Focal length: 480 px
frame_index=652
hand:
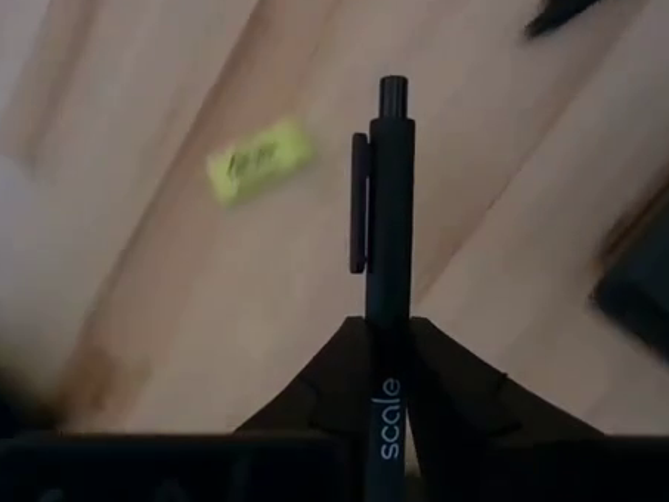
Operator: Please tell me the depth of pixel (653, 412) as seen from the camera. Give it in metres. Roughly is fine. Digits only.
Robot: 0.22
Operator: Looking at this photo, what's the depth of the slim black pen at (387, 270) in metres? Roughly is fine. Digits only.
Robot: 0.10
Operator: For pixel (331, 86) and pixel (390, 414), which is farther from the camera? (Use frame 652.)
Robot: pixel (331, 86)
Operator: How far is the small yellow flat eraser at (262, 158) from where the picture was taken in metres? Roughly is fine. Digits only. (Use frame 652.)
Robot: 0.23
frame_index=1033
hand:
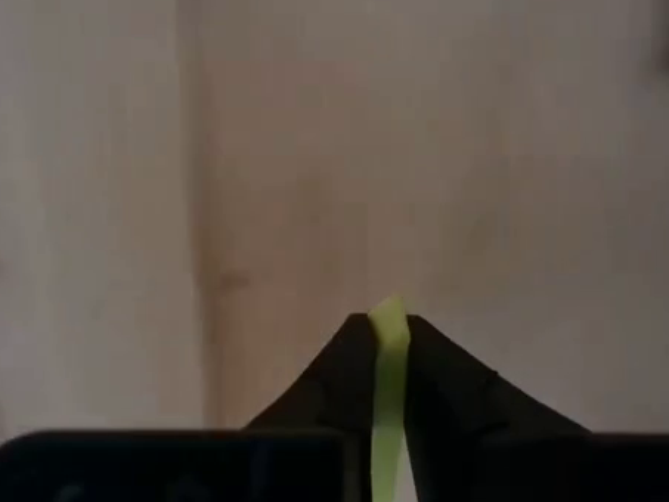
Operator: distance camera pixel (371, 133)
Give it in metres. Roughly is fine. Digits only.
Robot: 0.12
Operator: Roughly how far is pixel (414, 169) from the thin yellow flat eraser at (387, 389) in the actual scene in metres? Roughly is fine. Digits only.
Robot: 0.05
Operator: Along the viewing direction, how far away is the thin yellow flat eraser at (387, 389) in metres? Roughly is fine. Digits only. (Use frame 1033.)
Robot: 0.09
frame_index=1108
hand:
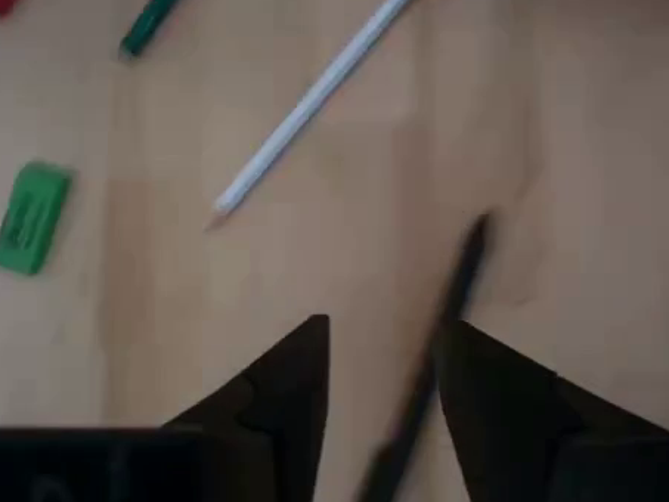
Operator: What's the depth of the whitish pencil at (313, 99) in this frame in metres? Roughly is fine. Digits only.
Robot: 0.20
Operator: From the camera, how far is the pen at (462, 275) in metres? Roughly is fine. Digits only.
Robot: 0.19
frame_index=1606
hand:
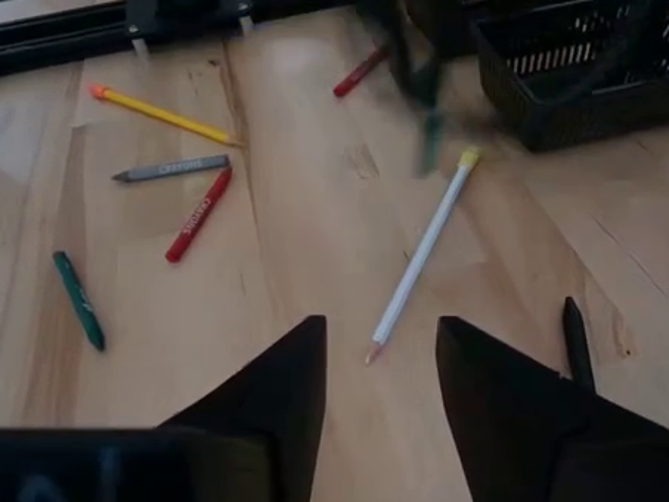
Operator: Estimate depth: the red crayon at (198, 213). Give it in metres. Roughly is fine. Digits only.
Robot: 0.33
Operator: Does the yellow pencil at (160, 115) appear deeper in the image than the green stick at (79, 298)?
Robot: yes
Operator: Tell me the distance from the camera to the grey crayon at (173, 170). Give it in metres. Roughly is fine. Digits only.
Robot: 0.36
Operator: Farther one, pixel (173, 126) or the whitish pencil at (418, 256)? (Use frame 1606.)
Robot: pixel (173, 126)
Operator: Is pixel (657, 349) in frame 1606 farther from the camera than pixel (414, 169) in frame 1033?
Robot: yes
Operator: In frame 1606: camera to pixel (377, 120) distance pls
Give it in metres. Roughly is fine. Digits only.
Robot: 0.38
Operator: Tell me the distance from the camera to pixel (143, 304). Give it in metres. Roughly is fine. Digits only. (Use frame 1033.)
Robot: 0.14
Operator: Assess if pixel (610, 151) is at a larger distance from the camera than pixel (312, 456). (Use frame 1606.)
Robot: yes
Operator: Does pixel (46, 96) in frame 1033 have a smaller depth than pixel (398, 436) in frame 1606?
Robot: yes
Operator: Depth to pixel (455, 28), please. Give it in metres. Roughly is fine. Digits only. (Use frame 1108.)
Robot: 0.20
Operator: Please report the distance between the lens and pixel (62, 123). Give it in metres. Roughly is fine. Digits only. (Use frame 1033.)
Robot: 0.12
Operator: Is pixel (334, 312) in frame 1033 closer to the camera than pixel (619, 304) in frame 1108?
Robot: yes
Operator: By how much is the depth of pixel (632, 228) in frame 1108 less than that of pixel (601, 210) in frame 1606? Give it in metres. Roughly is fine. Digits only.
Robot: 0.11
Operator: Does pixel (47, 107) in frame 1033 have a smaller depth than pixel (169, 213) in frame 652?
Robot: yes
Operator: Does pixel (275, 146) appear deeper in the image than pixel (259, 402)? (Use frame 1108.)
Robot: yes
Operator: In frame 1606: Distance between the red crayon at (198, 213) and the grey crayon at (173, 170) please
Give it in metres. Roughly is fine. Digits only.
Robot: 0.06
